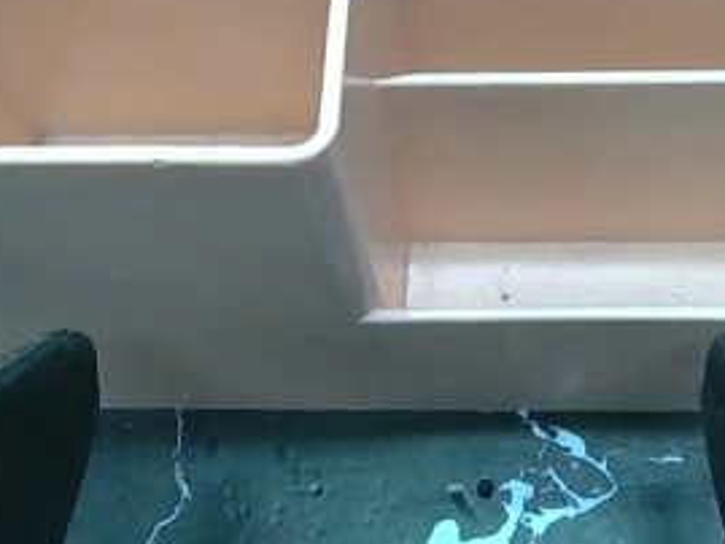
Question: I want to know how far point (470,375) is from point (607,488). I need it in centimetres.
Answer: 3.4 centimetres

Question: how far away is point (12,90) from the camera in this shot
I need it in centimetres.
Answer: 20.5 centimetres

Question: distance from point (284,130) to point (12,90)? I need it in centimetres.
Answer: 5.1 centimetres

Question: How far is it from point (594,79) over to point (144,308)? I need it in centimetres.
Answer: 7.6 centimetres

Question: Answer this for the image: point (594,79) closer to the camera than point (308,521)? Return a boolean.
Answer: True

Question: Does point (470,375) lie farther from the camera than point (284,130)? Return a boolean.
Answer: False

Question: Camera-to-point (144,308) range? I need it in centimetres.
Answer: 16.4 centimetres

